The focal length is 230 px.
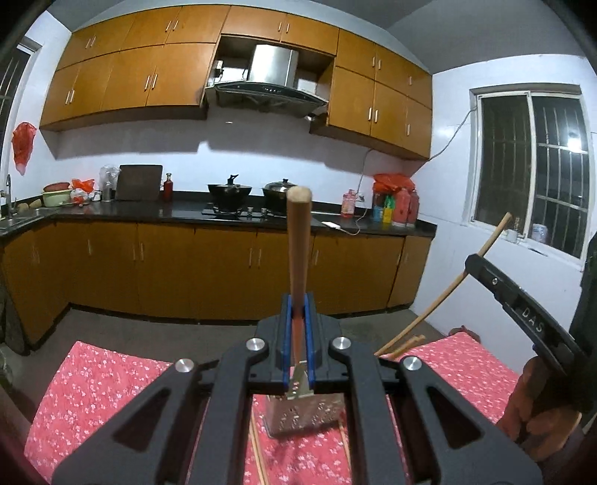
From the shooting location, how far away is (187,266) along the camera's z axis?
1287 millimetres

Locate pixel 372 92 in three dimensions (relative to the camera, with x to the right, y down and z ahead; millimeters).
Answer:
(603, -1223, 1492)

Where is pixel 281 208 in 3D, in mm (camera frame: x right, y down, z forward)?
(-115, -246, 1615)

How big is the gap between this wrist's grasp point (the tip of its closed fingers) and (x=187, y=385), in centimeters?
8.3

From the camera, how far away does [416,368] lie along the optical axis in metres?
0.063

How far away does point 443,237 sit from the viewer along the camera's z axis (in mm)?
1716

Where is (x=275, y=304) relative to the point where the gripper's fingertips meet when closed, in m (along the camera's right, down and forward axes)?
(-0.155, 0.385, 1.414)

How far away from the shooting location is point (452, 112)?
4.827 ft

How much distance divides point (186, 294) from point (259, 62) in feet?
5.558

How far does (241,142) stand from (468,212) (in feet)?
6.462

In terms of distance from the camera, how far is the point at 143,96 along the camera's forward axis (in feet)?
3.426

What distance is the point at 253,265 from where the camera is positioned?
1.412m

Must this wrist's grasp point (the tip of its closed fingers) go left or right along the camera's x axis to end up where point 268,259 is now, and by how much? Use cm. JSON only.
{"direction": "left", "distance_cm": 18.1}

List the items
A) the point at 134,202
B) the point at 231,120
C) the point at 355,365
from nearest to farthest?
the point at 355,365
the point at 134,202
the point at 231,120

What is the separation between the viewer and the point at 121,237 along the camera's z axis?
1099mm

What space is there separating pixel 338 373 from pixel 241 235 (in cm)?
131.6

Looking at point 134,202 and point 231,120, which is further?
point 231,120

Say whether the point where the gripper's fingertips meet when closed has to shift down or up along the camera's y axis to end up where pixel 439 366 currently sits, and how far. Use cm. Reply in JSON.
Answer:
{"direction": "down", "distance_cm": 30.7}

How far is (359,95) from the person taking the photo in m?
1.475

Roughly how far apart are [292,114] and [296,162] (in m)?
0.421

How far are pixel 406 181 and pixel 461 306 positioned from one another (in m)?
1.257

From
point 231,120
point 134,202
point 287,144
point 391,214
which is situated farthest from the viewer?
point 391,214

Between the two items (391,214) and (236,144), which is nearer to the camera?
(236,144)

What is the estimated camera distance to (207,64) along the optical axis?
3.644 feet

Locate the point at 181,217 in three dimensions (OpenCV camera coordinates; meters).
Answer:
(-0.678, -0.152, 1.212)

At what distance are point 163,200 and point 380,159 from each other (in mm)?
2011

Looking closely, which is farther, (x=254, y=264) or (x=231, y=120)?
(x=231, y=120)
